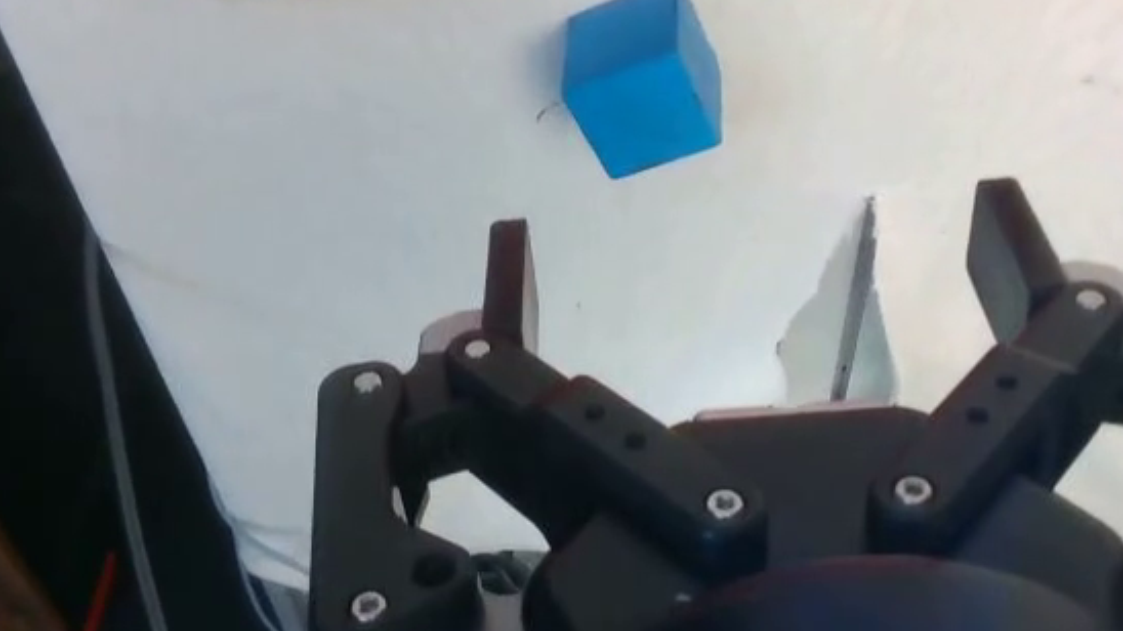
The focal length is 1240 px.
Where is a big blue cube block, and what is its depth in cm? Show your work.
Position in the image: (642, 78)
Opposite edges: (609, 1), (672, 161)
Size in the image = sqrt((672 - 609)**2 + (161 - 1)**2) = 172 px
Actual size ~ 6.9 cm
Depth = focal length * actual size / size in the image = 1240 * 6.9 / 172 = 49.7 cm
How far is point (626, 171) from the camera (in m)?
0.508
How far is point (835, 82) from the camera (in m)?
0.529
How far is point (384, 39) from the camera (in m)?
0.530
